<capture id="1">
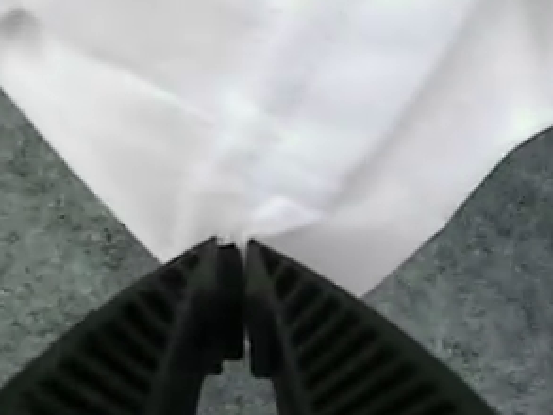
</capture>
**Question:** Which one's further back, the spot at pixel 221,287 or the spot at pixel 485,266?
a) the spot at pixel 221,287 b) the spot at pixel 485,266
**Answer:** b

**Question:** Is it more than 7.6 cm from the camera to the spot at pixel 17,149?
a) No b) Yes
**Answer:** b

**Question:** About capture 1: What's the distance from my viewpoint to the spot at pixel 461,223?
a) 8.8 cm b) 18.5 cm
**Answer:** b

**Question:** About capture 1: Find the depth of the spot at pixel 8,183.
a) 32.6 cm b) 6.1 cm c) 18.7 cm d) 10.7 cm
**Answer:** c

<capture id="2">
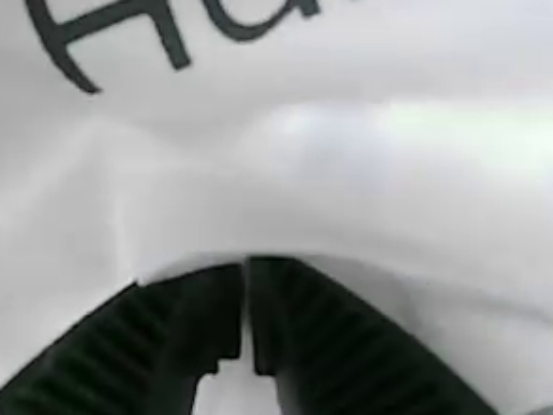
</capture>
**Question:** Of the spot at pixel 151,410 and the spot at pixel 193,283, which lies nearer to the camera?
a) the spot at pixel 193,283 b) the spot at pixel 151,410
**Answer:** b

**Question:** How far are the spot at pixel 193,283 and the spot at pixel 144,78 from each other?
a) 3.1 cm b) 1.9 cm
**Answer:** a

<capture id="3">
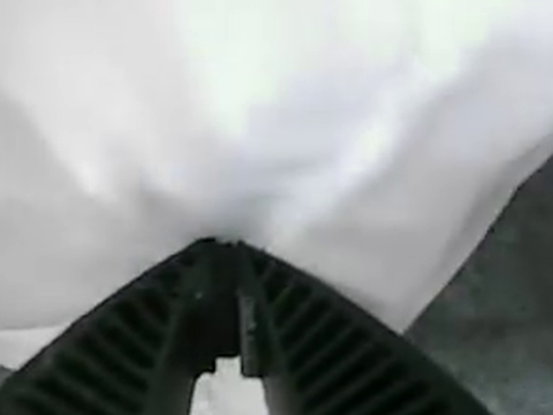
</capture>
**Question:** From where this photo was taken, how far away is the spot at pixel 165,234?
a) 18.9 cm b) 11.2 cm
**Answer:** b

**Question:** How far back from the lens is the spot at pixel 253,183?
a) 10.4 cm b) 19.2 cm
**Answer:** a

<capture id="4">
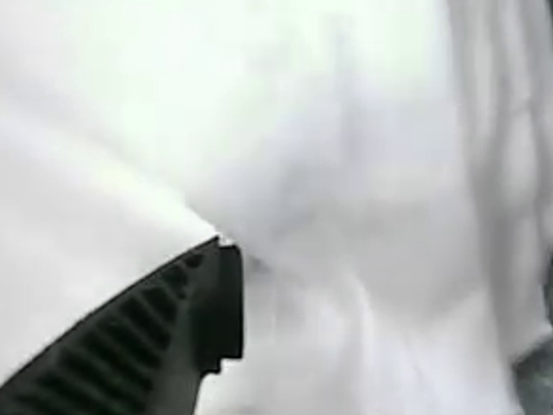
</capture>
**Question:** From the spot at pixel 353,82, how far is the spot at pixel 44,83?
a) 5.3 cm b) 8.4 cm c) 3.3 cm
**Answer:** a

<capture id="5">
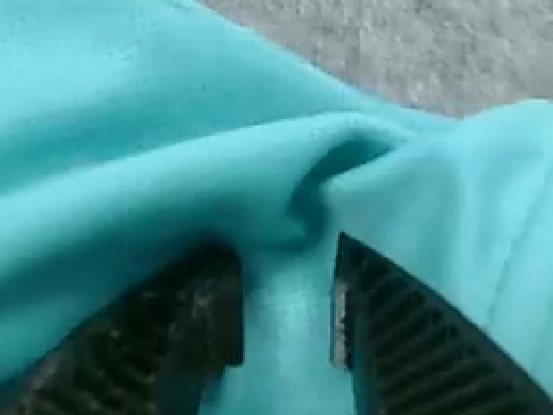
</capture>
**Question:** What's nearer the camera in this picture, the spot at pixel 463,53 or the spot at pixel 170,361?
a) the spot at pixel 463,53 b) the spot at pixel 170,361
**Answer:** b

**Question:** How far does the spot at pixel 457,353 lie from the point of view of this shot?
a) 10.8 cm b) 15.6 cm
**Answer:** a

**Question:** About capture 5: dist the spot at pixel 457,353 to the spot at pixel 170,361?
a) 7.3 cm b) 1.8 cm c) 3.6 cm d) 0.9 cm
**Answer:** c

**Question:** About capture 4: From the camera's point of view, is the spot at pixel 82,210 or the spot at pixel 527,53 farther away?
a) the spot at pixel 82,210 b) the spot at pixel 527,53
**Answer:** a

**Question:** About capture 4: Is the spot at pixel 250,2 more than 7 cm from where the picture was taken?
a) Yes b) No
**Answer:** a

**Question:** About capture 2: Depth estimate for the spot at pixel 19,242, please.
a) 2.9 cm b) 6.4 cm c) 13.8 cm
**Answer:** c

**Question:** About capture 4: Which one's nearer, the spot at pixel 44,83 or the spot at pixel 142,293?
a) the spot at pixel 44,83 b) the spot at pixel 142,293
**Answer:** b

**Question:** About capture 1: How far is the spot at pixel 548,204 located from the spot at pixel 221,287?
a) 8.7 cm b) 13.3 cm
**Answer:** a

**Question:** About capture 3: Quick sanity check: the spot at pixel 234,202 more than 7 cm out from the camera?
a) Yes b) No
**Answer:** a

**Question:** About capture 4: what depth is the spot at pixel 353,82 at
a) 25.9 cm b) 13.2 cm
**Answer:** b

